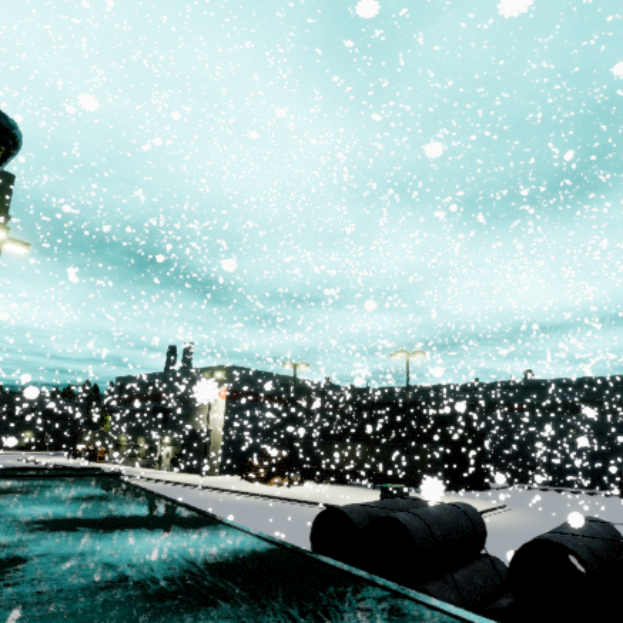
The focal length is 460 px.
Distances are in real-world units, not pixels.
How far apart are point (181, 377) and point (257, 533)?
51805mm

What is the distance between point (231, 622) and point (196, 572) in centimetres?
47

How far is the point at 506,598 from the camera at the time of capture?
15.9 ft

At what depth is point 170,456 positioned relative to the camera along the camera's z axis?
50031 millimetres

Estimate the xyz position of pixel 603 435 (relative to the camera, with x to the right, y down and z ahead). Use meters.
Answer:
(28.40, 12.22, 41.61)

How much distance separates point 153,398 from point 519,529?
44116 millimetres

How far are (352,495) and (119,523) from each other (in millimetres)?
32140

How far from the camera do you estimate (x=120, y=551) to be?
5.87 ft

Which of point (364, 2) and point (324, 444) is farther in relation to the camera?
point (324, 444)

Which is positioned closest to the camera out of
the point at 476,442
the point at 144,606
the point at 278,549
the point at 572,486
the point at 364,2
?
the point at 144,606

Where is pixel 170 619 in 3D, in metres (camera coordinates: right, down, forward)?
(-0.35, 0.78, 1.13)

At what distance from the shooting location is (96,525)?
89.7 inches

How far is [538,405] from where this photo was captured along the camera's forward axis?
46.4 metres

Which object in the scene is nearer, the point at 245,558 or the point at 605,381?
the point at 245,558

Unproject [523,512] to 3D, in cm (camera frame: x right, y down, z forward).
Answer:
(1367, 1300, 2754)

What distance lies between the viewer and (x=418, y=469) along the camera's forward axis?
3735 centimetres

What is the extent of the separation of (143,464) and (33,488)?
5481 cm

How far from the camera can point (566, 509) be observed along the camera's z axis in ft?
96.3

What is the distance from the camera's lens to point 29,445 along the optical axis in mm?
79416

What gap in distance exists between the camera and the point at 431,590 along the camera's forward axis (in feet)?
16.8

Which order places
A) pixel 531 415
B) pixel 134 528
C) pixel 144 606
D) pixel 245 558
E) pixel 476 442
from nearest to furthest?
pixel 144 606 → pixel 245 558 → pixel 134 528 → pixel 476 442 → pixel 531 415

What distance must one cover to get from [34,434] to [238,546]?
311 ft

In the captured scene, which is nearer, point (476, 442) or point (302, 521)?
point (302, 521)
